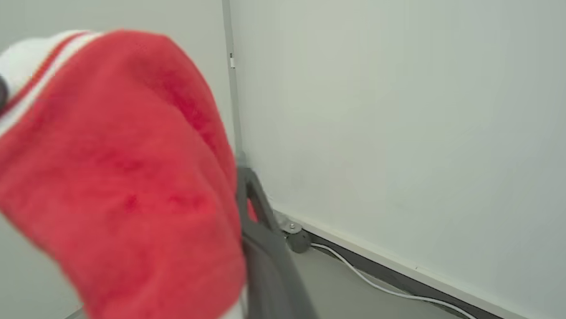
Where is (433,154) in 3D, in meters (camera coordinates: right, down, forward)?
(0.259, -0.010, 0.677)

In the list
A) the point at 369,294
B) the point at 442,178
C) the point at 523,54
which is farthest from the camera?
the point at 369,294

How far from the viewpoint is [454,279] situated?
2.424ft

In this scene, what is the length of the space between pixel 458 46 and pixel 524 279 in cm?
39.8

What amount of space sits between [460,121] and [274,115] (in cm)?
39.4

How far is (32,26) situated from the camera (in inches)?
20.45

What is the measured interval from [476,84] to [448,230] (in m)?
0.271

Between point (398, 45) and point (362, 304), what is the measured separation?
0.541 metres

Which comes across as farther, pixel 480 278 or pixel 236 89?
pixel 236 89

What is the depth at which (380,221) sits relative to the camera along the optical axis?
2.604 ft

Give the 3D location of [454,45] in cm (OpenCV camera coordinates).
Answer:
(26.0, -17.6, 59.0)

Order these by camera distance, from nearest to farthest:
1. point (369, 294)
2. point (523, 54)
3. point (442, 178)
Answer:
point (523, 54)
point (442, 178)
point (369, 294)

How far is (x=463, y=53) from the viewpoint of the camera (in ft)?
1.931

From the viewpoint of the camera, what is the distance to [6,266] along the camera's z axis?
551 mm

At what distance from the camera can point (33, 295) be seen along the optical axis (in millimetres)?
598

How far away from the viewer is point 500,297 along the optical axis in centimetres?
69.5

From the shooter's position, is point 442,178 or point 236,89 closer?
point 442,178

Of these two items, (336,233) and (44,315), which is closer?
(44,315)

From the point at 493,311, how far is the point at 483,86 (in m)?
0.408

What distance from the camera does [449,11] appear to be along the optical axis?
57.6cm

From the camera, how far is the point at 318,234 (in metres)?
0.914

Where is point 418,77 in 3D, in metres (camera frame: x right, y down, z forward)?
(0.224, -0.140, 0.642)

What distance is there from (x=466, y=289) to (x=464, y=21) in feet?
1.577
